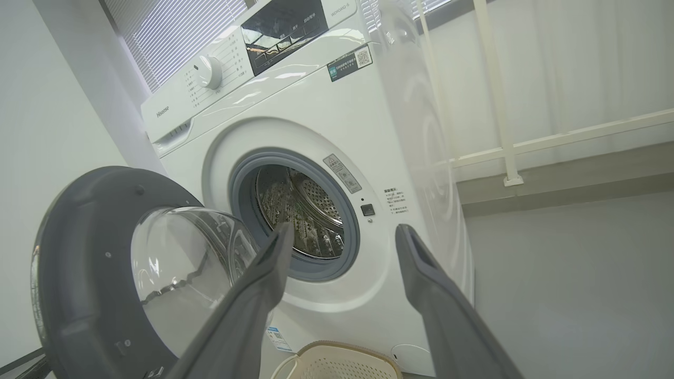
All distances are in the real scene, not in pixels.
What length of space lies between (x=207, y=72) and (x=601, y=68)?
132.1 cm

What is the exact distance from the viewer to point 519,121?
1.10 m

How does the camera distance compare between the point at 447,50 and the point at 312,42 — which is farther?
the point at 447,50

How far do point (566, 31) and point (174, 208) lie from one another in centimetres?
138.7

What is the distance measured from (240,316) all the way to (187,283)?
401 mm

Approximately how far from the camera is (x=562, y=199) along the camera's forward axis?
3.281 ft

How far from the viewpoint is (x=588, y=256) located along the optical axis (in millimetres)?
750

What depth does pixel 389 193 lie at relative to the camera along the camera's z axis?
0.42 meters

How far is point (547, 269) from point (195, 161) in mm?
1030

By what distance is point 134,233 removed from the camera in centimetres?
37.2

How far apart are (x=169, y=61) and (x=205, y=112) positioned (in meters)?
1.74

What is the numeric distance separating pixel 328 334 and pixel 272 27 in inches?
26.88

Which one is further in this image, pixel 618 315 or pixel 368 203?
pixel 618 315

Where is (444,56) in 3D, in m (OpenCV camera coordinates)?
(0.472, -0.669, 1.116)

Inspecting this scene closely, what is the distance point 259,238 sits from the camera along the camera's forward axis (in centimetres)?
69.1

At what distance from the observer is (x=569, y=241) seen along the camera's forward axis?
0.83 m

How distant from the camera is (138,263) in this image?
359 millimetres

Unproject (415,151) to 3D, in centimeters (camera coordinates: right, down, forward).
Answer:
(13.4, -9.9, 43.8)

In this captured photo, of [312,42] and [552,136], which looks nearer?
[312,42]

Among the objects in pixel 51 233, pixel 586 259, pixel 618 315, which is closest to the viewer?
pixel 51 233

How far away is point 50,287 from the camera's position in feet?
0.83

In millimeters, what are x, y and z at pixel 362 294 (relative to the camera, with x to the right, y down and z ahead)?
(59, 192, 585)

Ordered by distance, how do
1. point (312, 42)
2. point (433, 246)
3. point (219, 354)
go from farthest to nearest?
point (433, 246) → point (312, 42) → point (219, 354)
